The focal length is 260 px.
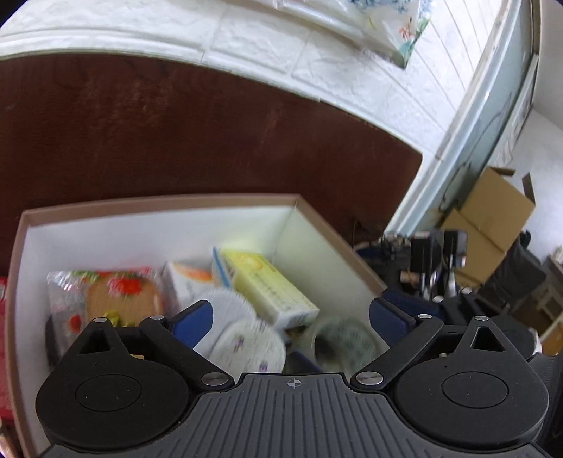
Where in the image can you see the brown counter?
(210, 140)

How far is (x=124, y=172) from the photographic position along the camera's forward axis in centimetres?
17.9

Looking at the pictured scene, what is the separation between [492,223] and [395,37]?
3.639 ft

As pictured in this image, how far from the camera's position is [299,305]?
10.43 inches

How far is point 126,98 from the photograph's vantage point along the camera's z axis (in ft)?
0.475

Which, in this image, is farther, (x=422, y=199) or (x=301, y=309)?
(x=422, y=199)

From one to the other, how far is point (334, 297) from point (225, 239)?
0.139 meters

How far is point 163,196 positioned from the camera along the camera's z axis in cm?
21.8

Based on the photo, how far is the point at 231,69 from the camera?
0.661 feet

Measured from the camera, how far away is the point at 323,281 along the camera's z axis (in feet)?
0.988

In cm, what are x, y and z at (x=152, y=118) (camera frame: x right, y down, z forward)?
(-10.9, -9.4, 16.9)

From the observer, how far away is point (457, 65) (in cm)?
43.0

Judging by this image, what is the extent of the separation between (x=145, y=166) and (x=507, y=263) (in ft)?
6.835

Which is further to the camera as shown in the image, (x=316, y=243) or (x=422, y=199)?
(x=422, y=199)

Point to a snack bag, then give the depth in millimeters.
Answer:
(105,296), 158 millimeters

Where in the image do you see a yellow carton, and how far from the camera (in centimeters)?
(271,288), 27.4 centimeters

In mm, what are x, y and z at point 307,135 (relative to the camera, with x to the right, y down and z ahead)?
(18, -117, 280)

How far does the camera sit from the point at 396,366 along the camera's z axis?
63 millimetres

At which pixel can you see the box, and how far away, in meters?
[158,208], 0.212 meters

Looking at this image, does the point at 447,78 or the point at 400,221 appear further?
the point at 400,221

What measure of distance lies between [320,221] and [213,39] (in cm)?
22.2
